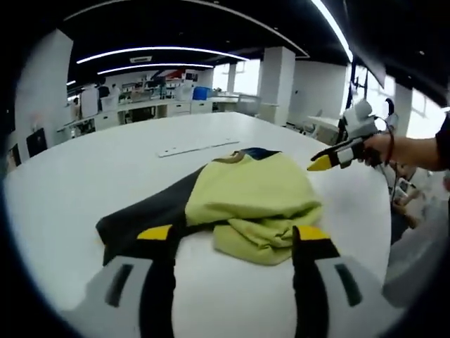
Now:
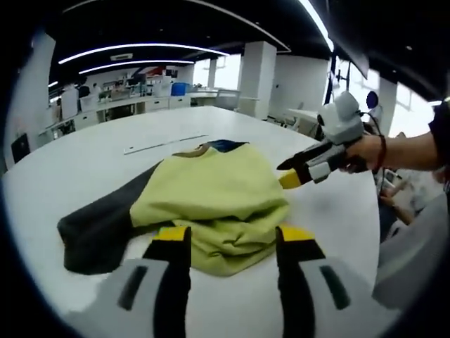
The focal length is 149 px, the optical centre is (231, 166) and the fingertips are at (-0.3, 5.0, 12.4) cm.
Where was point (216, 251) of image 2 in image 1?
[267, 243]
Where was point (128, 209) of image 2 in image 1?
[182, 209]
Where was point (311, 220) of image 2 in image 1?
[335, 221]
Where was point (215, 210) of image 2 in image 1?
[265, 210]
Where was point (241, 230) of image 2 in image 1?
[287, 226]
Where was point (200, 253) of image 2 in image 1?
[252, 246]
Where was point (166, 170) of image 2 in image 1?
[210, 174]
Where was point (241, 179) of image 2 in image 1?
[281, 183]
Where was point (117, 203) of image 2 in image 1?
[168, 203]
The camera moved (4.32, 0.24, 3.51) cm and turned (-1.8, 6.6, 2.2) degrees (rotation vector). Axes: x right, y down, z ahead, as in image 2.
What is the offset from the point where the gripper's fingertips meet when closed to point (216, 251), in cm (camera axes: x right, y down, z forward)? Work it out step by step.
Same point in image 1: (267, 243)
Lens distortion: too large to triangulate
Estimated depth ≈ 13.3 cm
Right of the camera ≈ -1.6 cm
Down from the camera ≈ 8.6 cm
Offset = (right, down, depth) - fingertips = (-1.6, 8.6, 13.3) - (-0.3, 5.0, 12.4) = (-1.3, 3.6, 0.9) cm
Between the fingers? no
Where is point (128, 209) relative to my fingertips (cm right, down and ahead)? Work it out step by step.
Same point in image 1: (182, 209)
Lens distortion: too large to triangulate
Estimated depth ≈ 15.4 cm
Right of the camera ≈ -13.5 cm
Down from the camera ≈ 5.6 cm
Offset = (right, down, depth) - fingertips = (-13.5, 5.6, 15.4) - (-0.3, 5.0, 12.4) = (-13.2, 0.6, 3.0) cm
Between the fingers? no
